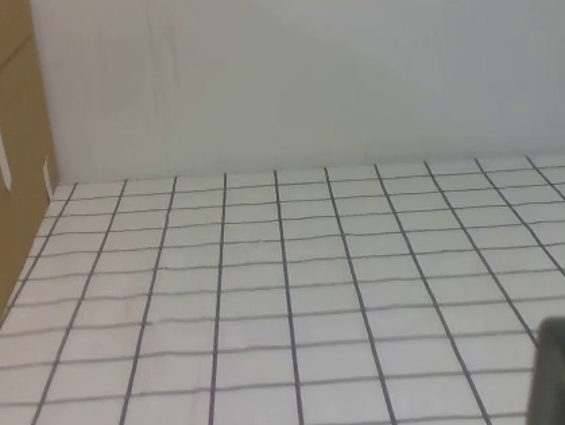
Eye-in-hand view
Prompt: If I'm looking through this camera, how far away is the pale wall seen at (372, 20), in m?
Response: 0.724 meters or so.

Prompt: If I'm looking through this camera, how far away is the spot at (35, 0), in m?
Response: 0.707 meters or so.

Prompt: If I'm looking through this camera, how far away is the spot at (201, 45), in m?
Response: 0.728 meters or so.

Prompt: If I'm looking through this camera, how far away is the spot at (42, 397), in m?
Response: 0.457 meters or so.

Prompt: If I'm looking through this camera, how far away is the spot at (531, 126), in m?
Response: 0.769 meters or so.

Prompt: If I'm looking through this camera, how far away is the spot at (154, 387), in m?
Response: 0.459 meters or so.

